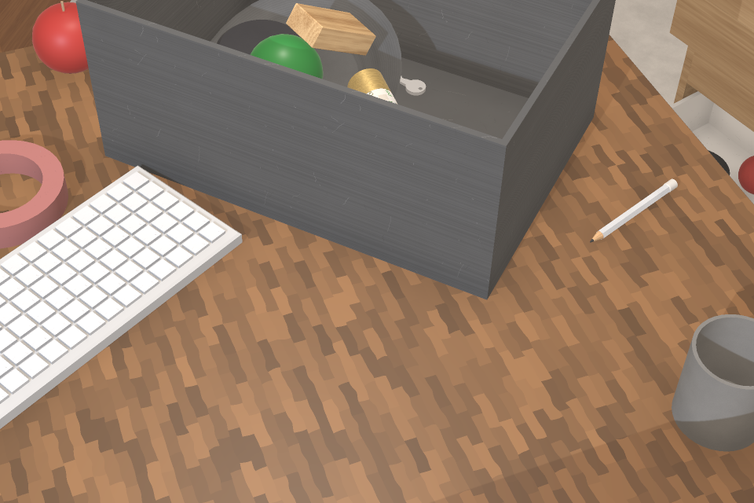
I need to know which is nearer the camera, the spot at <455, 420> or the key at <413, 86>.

spot at <455, 420>

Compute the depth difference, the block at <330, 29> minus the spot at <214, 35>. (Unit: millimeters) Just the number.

-182

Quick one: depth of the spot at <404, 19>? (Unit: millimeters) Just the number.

1204

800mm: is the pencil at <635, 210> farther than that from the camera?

yes

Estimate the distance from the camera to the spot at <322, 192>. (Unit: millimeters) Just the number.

1030

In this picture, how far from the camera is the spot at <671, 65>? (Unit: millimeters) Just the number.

2738

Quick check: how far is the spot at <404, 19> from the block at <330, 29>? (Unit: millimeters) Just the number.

169

